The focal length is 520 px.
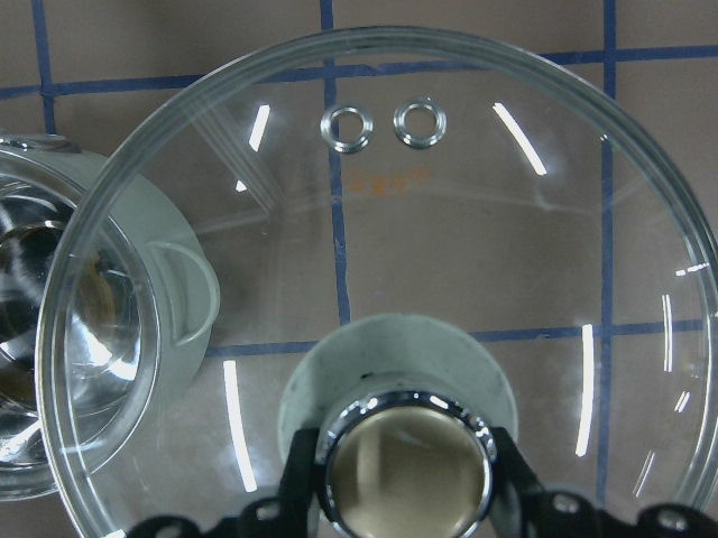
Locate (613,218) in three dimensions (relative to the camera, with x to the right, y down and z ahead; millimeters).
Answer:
(220, -45, 456)

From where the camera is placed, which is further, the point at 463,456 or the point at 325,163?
the point at 325,163

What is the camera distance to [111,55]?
0.44m

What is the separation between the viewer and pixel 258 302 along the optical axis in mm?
470

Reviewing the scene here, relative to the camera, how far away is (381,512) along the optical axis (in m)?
0.13

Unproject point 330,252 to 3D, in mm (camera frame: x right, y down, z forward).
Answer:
(-27, -14, 463)

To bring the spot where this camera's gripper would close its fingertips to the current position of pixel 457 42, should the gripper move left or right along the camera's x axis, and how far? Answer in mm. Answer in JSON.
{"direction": "right", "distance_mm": 20}

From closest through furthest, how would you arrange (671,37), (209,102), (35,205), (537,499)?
(537,499), (209,102), (35,205), (671,37)

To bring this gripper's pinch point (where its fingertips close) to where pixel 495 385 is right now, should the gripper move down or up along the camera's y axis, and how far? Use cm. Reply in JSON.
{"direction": "up", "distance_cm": 2.4}

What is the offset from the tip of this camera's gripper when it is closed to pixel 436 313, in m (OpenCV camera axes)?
(0.056, -0.018, 0.310)

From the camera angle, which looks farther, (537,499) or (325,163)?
(325,163)

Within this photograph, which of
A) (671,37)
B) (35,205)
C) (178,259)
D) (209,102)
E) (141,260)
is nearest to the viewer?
(209,102)

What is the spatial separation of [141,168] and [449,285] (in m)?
0.33

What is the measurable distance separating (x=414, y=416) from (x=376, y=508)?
2.4cm

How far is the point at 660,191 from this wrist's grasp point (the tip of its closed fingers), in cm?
12.7

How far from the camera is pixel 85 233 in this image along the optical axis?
0.593 ft

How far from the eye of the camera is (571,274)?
46.4 centimetres

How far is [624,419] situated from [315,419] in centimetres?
43.2

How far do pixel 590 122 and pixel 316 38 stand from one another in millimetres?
98

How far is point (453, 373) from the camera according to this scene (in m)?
0.15

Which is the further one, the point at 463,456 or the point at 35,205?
the point at 35,205

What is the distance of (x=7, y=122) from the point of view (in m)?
0.45

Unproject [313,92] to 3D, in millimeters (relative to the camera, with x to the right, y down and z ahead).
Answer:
(-40, -149, 440)

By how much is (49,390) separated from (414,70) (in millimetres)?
364

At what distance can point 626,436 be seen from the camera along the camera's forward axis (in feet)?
1.60

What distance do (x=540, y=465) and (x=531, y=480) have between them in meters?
0.41

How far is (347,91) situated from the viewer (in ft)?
1.45
